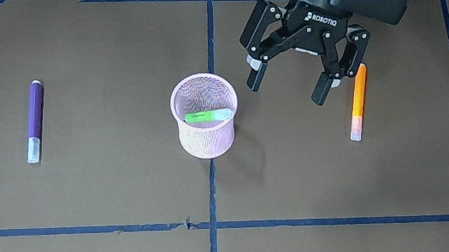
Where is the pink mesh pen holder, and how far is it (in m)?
(203, 103), 0.896 m
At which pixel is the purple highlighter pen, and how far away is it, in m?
(36, 88), 0.902 m
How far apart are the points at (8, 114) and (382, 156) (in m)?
0.567
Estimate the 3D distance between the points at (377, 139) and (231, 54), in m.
0.269
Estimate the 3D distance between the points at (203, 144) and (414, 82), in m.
0.361
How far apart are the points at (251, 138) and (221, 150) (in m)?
0.051
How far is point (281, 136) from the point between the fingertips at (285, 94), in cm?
18.2
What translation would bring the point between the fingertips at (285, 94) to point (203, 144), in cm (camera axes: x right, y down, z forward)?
-11.1, 5.9, 13.7
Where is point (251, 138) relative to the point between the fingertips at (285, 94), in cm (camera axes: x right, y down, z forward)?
-4.1, 4.9, 17.6
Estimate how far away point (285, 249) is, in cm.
82.1
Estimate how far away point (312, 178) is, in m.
0.869
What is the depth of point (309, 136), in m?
0.896
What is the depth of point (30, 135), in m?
0.873
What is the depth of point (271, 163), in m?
0.880
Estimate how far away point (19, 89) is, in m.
0.908
